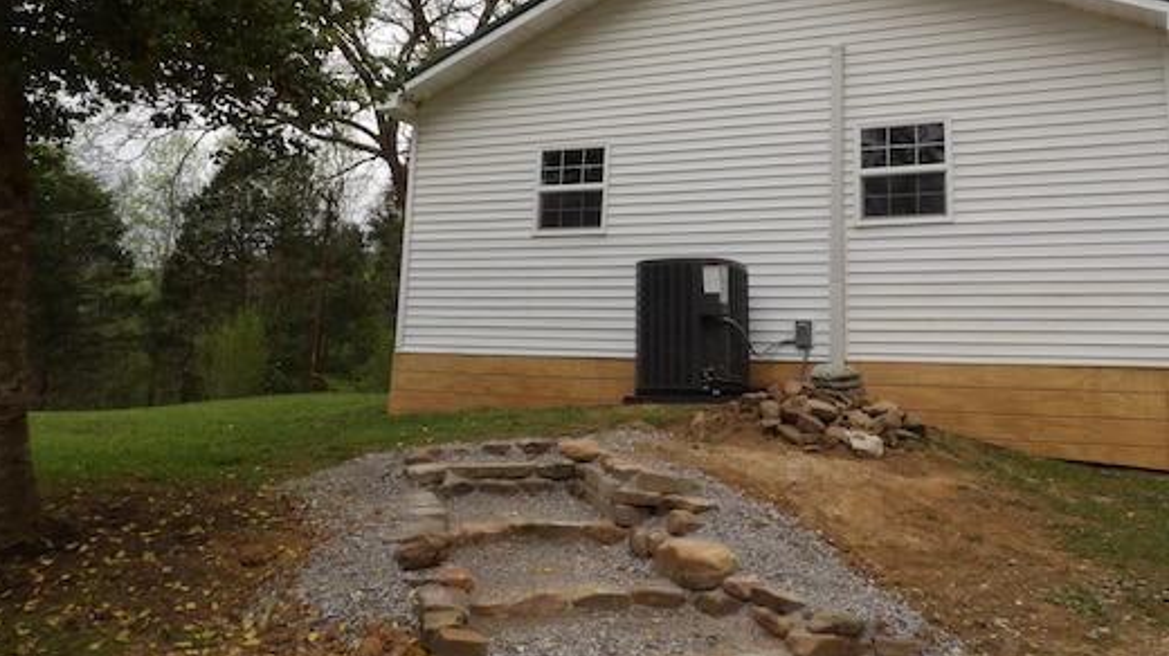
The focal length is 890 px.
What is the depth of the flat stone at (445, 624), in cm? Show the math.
Endpoints: (420, 637), (466, 615)
Physical size ≈ 21.4 cm
Size in the image = √((466 - 420)² + (637 - 615)²) = 51 px
Depth = focal length × physical size / size in the image = 890 × 21.4 / 51 = 373.5 cm
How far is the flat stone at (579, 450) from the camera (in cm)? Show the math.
Endpoints: (557, 450), (607, 450)
Physical size ≈ 35.9 cm
Size in the image = 607 - 557 = 50 px
Depth = focal length × physical size / size in the image = 890 × 35.9 / 50 = 639.0 cm
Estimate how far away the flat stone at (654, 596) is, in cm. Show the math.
Endpoints: (630, 595), (687, 597)
Physical size ≈ 27.7 cm
Size in the image = √((687 - 630)² + (597 - 595)²) = 57 px
Depth = focal length × physical size / size in the image = 890 × 27.7 / 57 = 432.5 cm
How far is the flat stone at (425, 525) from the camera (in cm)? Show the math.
Endpoints: (397, 529), (447, 525)
Physical size ≈ 28.2 cm
Size in the image = √((447 - 397)² + (529 - 525)²) = 50 px
Depth = focal length × physical size / size in the image = 890 × 28.2 / 50 = 502.0 cm
